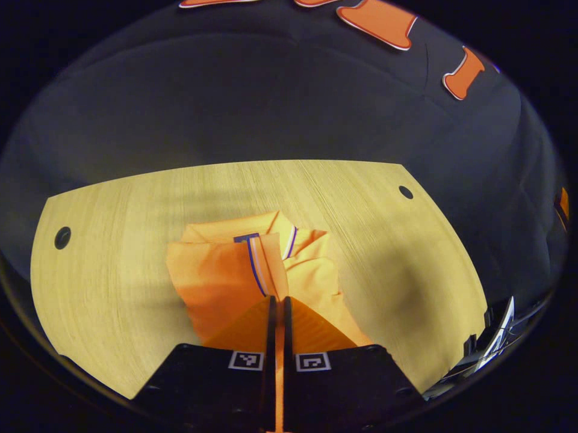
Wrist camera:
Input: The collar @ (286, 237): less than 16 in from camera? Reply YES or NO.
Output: YES
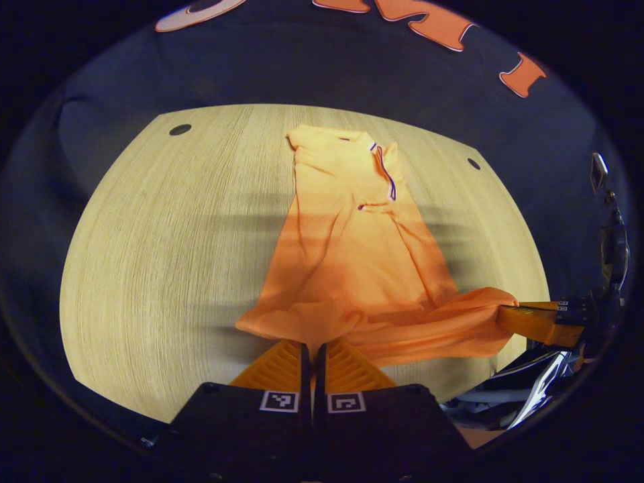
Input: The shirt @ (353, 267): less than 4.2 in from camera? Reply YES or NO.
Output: NO
